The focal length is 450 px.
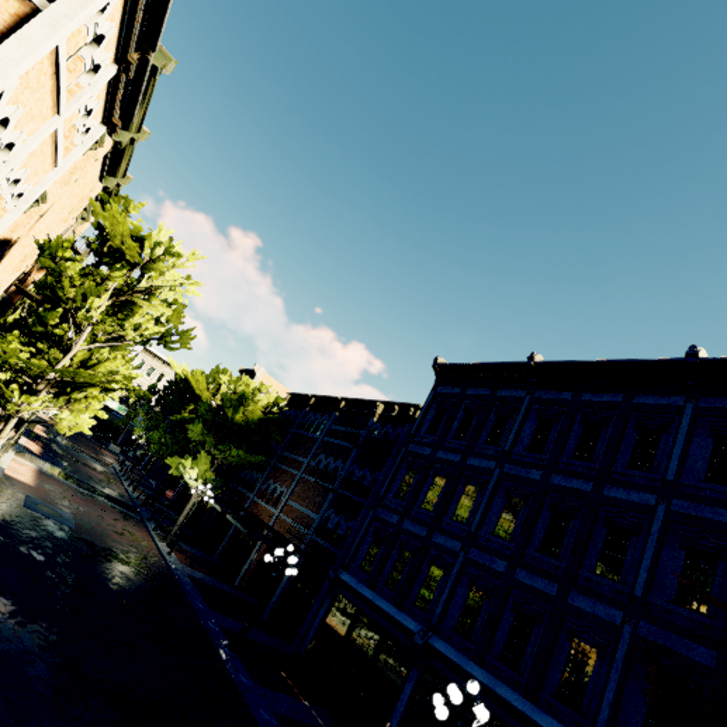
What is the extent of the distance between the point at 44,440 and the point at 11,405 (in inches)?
977

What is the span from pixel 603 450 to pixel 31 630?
15088 mm

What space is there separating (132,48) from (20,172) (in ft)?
12.2

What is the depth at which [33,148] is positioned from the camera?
9.11 m

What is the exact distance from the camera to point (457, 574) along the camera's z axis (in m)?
14.2

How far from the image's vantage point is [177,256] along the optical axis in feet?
49.7

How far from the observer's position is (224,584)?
2263 cm

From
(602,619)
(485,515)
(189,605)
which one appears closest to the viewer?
(602,619)

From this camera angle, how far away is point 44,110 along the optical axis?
28.2 ft

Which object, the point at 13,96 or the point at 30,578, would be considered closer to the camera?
the point at 13,96

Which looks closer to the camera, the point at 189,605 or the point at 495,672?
the point at 495,672

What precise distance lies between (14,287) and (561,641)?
1071 inches

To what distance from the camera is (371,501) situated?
20.6 meters

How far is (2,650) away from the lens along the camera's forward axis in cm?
847

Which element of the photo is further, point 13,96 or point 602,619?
point 602,619

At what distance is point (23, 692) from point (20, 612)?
2.93 meters

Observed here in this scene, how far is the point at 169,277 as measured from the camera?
17.4 m

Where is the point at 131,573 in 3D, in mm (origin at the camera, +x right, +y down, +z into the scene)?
(-8811, 7934, 16774)

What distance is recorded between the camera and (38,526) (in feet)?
51.8

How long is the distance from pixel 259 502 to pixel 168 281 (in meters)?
15.3

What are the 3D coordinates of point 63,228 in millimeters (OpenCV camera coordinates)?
(-14157, -6346, 20734)

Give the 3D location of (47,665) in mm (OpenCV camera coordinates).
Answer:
(-6330, 6037, 8802)

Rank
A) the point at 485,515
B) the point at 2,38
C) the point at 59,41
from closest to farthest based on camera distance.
the point at 2,38 < the point at 59,41 < the point at 485,515
